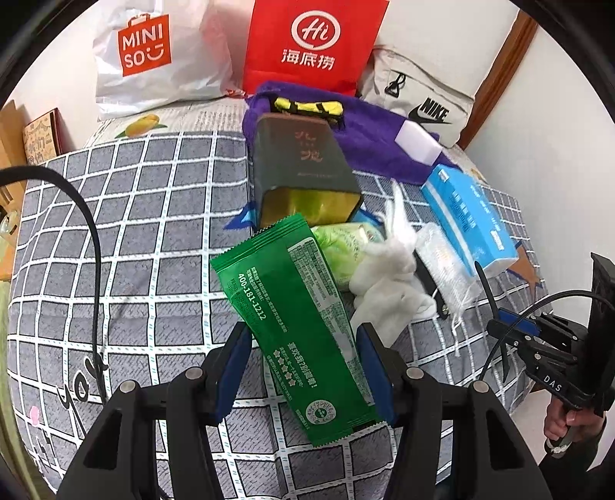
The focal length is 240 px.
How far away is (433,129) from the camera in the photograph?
1.405 ft

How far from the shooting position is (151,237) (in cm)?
17.4

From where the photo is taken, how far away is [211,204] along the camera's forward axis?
0.667 feet

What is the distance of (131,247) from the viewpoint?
0.16 meters

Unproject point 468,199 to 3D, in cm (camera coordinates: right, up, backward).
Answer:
(21.2, 8.7, -24.0)

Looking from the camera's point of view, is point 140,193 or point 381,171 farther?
point 381,171

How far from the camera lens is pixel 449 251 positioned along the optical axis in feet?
0.82

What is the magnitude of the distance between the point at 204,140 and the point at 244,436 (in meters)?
0.29

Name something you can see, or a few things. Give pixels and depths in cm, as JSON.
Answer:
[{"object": "bed", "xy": [154, 230], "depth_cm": 17.8}]

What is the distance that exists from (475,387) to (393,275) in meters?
0.11

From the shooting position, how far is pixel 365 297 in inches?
6.40

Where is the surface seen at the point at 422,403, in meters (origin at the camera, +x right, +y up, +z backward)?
(0.037, -0.043, -0.058)

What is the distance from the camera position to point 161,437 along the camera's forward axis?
0.11 m

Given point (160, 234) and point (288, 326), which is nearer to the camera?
point (288, 326)

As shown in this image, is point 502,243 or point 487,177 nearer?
point 502,243

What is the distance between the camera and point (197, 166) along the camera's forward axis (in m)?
0.22

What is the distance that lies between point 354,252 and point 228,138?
0.20 m

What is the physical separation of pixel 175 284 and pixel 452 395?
18.2cm
